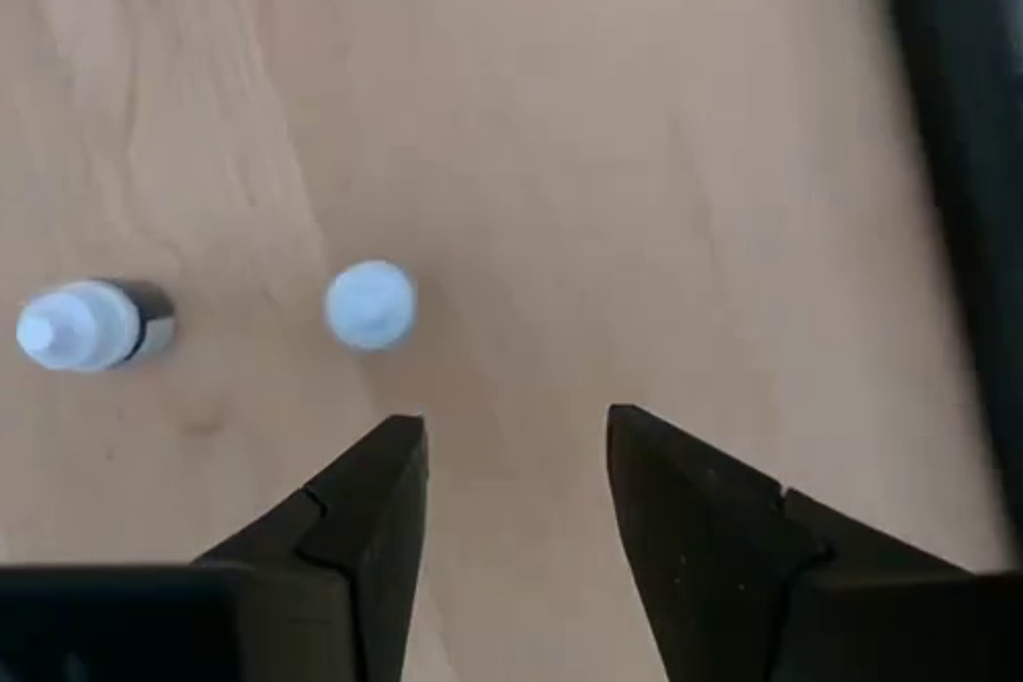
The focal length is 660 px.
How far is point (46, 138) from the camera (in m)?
0.151
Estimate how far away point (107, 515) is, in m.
0.155
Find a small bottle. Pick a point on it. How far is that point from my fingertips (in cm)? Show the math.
Where the fingertips would meet: pixel (519, 430), depth ≈ 10.9 cm
Small bottle: pixel (97, 324), depth ≈ 11.9 cm
Forward = object depth − fingertip depth = 11.9 − 10.9 = 1.0 cm
Right of the fingertips ≈ -7.6 cm
Down from the fingertips ≈ -1.7 cm
Distance = √(forward² + right² + down²) = √(1.0² + (-7.6)² + (-1.7)²) = 7.9 cm
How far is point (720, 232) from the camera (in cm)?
16.3
